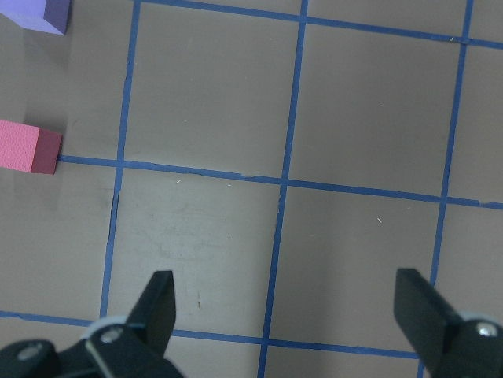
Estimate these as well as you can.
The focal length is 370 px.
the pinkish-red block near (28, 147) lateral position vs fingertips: 31 centimeters left.
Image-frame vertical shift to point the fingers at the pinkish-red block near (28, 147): Up.
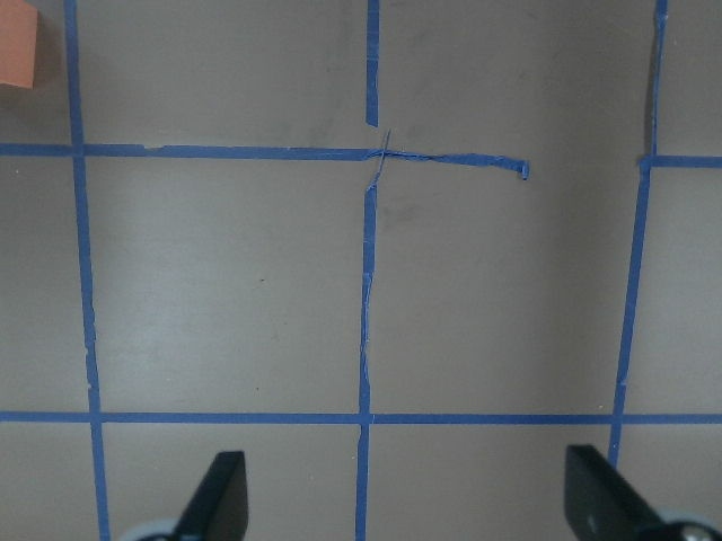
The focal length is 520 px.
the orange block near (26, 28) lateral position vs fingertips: 28 centimeters left.
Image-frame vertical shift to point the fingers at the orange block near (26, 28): Up.
